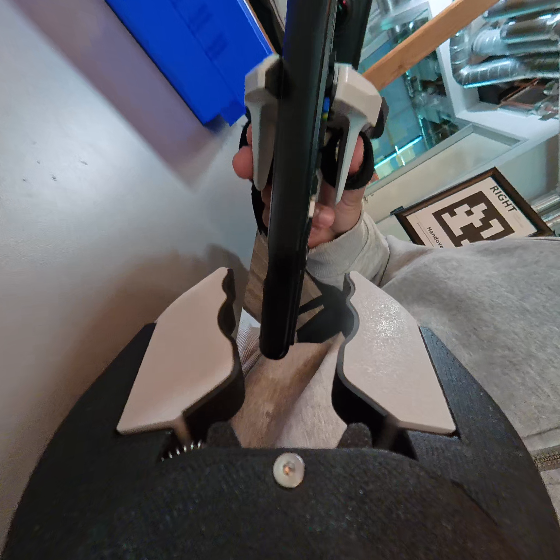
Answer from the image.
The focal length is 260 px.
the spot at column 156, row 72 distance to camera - 290 millimeters
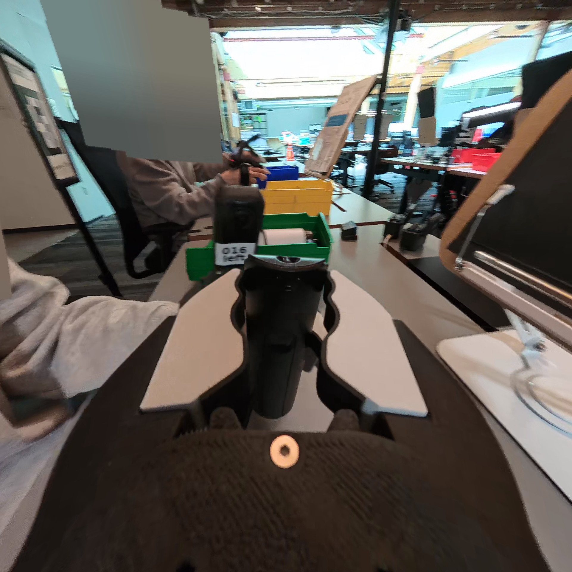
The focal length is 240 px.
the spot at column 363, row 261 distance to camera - 600 millimeters
